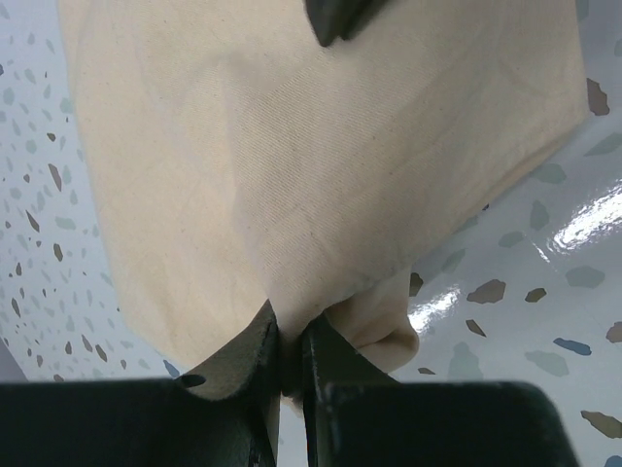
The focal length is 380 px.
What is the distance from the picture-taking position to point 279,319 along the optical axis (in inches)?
4.36

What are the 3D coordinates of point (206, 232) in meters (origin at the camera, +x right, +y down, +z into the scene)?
(-0.045, -0.002, 0.153)

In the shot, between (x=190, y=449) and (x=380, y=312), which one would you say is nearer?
(x=190, y=449)

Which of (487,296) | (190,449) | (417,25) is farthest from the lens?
(487,296)

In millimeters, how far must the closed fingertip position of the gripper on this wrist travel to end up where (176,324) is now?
73

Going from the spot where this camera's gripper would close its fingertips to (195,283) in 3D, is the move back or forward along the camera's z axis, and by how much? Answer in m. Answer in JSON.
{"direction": "forward", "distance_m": 0.020}

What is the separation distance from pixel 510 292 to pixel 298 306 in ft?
0.467

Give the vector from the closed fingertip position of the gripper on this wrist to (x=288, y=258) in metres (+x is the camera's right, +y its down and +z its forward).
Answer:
(0.000, -0.019, -0.047)

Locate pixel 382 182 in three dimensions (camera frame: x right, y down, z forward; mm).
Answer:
(17, -14, 97)

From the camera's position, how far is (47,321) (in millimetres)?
424

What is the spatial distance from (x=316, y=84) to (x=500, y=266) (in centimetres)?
14.6

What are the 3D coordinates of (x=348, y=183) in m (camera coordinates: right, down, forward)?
(0.008, -0.013, 0.096)

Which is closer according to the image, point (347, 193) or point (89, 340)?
point (347, 193)

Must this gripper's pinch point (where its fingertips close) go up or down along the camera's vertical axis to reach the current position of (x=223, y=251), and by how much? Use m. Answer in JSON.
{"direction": "up", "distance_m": 0.019}

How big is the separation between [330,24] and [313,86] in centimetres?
1.5

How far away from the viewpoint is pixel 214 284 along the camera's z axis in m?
0.158

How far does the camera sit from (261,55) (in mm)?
113

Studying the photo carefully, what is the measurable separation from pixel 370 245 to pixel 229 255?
64 millimetres

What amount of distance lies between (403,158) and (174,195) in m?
0.108

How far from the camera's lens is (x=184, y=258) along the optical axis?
0.170 m

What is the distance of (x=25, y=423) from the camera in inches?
1.22

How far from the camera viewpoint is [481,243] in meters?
0.197

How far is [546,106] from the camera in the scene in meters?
0.120

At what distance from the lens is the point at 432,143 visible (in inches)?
3.93

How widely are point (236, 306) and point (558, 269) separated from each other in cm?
15.4

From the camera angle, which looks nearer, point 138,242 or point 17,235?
point 138,242

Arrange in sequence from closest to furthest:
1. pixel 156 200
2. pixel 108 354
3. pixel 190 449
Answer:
pixel 190 449
pixel 156 200
pixel 108 354
